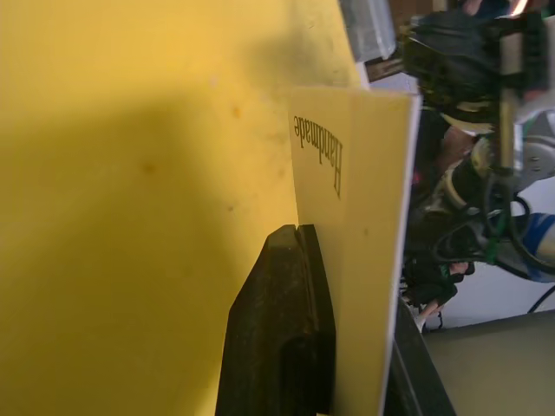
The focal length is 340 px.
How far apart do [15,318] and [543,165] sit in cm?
33.4

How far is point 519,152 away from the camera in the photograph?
175 millimetres

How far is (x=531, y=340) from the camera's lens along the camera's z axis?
0.229 m

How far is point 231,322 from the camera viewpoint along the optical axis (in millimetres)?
64

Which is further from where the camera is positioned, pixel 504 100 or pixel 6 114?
pixel 504 100

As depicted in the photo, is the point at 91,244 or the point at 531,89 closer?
the point at 91,244

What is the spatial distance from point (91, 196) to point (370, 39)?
40.9 centimetres

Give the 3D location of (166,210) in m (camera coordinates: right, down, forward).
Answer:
(-0.033, 0.001, 0.099)

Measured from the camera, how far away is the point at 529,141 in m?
0.260

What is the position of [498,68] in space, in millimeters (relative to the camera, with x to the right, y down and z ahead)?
(108, -69, 167)

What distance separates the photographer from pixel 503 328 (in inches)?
9.59

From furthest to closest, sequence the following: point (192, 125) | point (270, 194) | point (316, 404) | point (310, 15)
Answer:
point (310, 15) → point (270, 194) → point (192, 125) → point (316, 404)

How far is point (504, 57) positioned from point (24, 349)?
0.705 feet

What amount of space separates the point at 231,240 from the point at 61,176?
6.4 cm

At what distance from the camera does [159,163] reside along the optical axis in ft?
0.328

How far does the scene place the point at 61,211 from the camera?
73mm

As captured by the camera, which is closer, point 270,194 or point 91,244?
point 91,244

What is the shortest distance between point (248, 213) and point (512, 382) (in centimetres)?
20.4

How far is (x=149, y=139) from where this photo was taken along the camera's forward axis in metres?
0.098

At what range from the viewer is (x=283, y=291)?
0.064 metres

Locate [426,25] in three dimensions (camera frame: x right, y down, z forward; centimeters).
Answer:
(5.9, -7.3, 13.6)

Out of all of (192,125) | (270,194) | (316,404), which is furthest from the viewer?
(270,194)

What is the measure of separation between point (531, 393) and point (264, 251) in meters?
0.221
